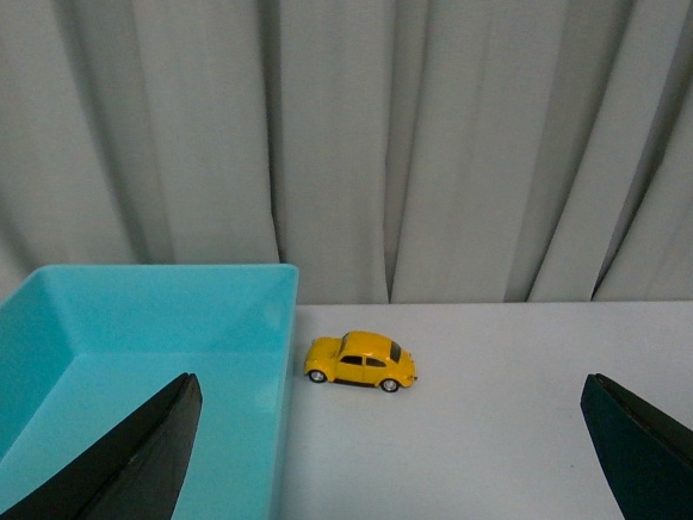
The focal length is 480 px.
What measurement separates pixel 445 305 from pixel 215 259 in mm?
270

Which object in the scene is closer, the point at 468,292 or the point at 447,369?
the point at 447,369

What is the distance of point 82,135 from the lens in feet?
1.410

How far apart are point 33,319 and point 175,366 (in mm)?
131

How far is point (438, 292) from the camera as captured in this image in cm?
56.1

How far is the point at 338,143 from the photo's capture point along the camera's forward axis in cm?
45.3

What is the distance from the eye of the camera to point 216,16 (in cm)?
38.6

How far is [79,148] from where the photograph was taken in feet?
1.434

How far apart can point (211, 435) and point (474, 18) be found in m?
0.409

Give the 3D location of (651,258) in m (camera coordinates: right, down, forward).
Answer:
(0.346, -0.002, 0.539)

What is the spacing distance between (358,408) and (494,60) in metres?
0.328

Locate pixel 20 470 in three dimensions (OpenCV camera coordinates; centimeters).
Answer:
(-25.8, 16.7, 36.5)

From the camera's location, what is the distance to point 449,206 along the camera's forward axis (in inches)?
19.41

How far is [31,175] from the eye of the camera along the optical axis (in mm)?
478

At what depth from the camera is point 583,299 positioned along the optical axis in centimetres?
57.4

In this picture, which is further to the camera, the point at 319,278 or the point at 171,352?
the point at 319,278

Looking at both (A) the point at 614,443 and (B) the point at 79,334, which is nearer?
(A) the point at 614,443
